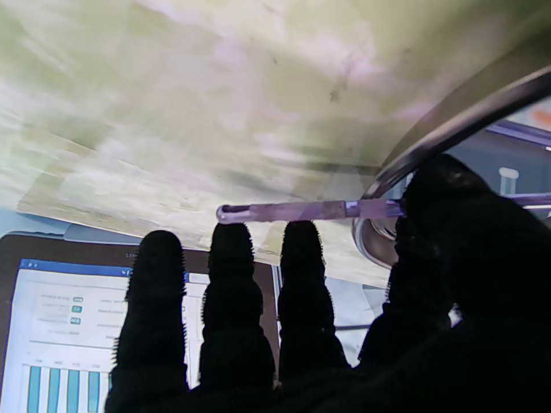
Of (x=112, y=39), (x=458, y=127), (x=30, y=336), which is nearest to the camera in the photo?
(x=458, y=127)

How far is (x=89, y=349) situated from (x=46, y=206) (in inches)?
7.96

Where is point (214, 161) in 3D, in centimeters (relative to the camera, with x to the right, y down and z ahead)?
(-2.9, -2.2, 15.5)

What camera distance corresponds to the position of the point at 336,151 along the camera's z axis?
12.3 centimetres

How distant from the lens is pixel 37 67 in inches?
4.61

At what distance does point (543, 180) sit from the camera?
0.102m

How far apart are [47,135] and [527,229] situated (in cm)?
20.2

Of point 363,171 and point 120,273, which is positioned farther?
point 120,273

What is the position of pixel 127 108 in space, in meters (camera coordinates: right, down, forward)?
(-0.058, -0.039, 0.129)

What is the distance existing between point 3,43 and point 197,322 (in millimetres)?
384

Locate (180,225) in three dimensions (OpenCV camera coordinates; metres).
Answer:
(-0.084, 0.017, 0.289)

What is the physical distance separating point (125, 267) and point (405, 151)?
45.2 cm

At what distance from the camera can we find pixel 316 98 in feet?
0.323

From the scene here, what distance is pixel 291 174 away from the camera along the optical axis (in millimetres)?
150

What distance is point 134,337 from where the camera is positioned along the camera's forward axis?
0.103 metres

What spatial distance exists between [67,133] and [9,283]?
1.280ft

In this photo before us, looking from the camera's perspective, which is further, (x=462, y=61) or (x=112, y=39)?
(x=112, y=39)

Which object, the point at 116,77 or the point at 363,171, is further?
the point at 363,171

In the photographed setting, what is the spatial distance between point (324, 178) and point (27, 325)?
458 millimetres

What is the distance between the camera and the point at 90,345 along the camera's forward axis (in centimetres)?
41.3

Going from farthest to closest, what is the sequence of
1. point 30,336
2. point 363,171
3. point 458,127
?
point 30,336 → point 363,171 → point 458,127

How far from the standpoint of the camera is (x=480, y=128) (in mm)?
66

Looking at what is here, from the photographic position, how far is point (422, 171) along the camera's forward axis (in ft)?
0.268
